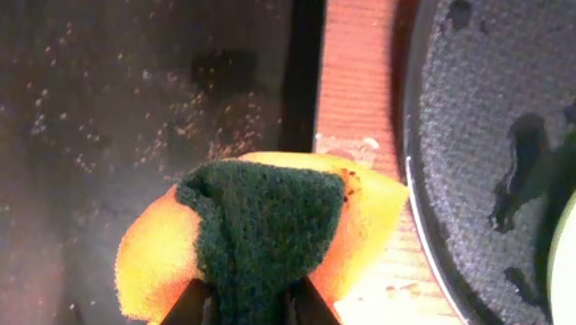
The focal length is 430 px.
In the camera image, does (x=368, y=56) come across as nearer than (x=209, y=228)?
No

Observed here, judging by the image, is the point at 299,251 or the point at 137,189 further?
the point at 137,189

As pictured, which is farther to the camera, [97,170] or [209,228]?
[97,170]

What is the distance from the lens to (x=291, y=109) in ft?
0.679

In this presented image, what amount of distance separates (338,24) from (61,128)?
13.9 cm

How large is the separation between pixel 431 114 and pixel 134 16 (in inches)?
5.88

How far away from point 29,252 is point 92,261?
0.030m

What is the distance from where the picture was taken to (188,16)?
0.191m

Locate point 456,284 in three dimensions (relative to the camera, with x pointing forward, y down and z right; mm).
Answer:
(231, 62, 85)

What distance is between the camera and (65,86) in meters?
0.188

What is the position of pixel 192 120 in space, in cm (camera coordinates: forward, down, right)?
(20.1, -2.0, -4.6)

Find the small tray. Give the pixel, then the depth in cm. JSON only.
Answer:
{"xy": [88, 56], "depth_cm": 18.7}

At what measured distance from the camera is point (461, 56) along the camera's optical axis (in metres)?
0.214

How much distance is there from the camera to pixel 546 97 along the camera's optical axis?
226 millimetres

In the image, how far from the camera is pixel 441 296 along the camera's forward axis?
9.69 inches

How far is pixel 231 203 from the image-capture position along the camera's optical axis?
0.296 feet

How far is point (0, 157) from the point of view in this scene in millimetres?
190

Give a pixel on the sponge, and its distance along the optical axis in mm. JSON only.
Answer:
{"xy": [266, 216], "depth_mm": 89}
